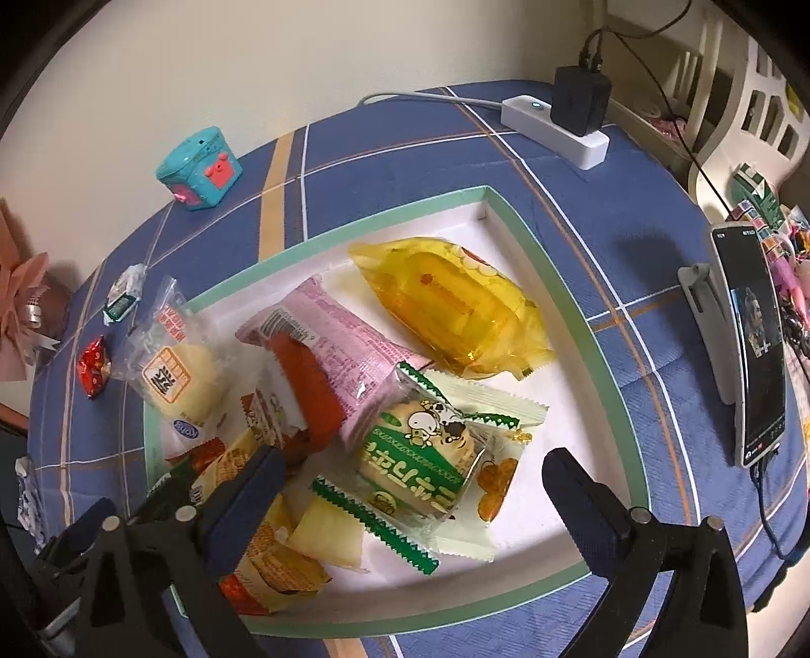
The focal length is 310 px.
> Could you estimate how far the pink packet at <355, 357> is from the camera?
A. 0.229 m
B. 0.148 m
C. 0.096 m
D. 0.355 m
B
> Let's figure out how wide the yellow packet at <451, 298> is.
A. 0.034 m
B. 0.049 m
B
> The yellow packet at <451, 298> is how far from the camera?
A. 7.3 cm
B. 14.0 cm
B
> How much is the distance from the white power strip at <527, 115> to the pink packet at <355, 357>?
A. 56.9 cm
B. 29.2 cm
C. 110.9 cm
B
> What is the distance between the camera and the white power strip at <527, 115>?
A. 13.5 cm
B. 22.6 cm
B
